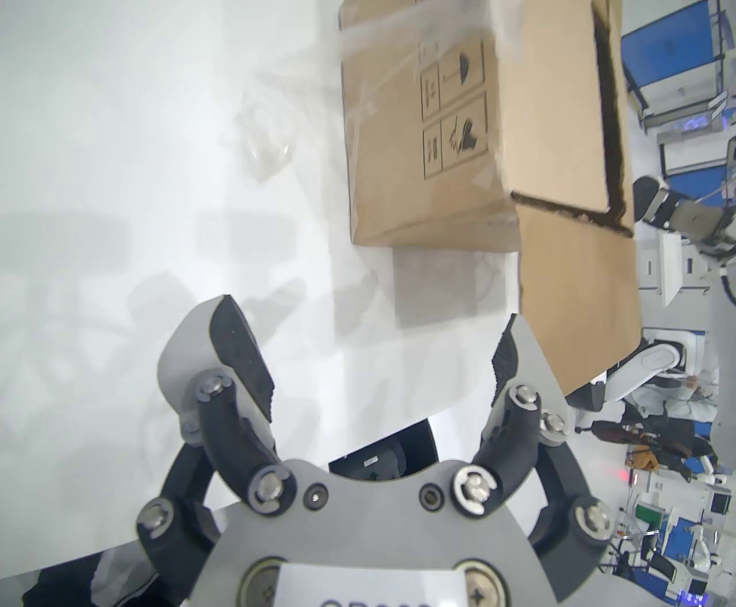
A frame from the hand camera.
The surface at (243, 119) is how far from the camera, in mm? Leave out the unit. Answer: 211
Give the depth of the surface at (318, 257) relative to the camera. I need it in mm. Leave out the unit. Answer: 252
The surface at (158, 435): more than 100 mm from the lens or not? Yes or no? Answer: Yes.
So how much further back is the surface at (103, 378) than the surface at (207, 417), then, in mm? Leave out the unit. Answer: 96
Any idea how far the surface at (318, 257) is from the surface at (330, 209), in mm? Leave out the unit. Answer: 47
How far back from the lens is the surface at (330, 209), in mm? Leave out the unit. Answer: 258
More than 100 mm between the camera and the surface at (302, 234)? Yes or no? Answer: Yes.
